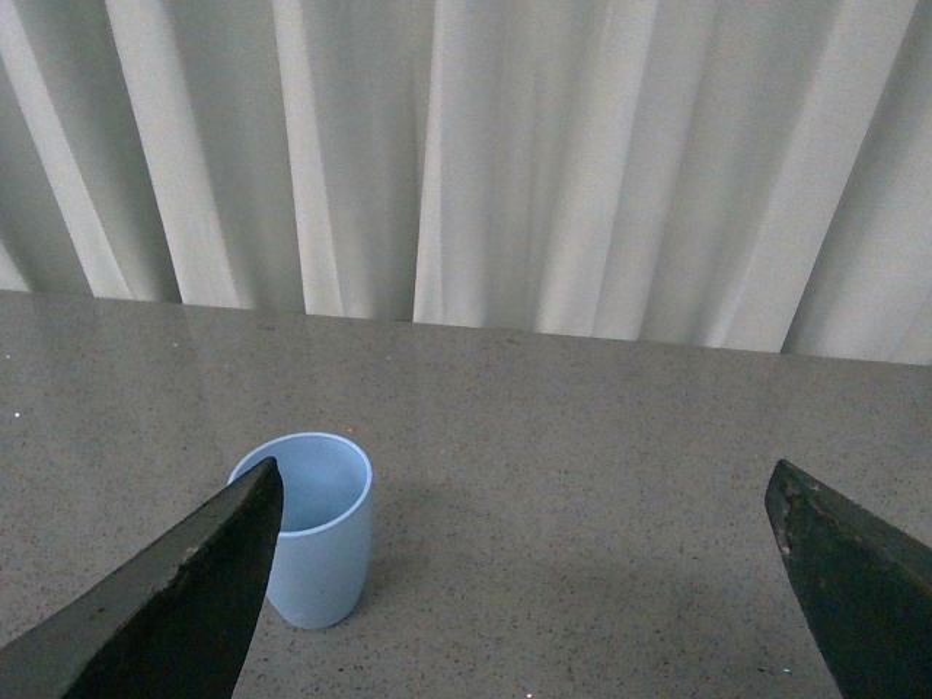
Is the light-blue cup within a radius of 0.1 m around the gripper fingertips?

No

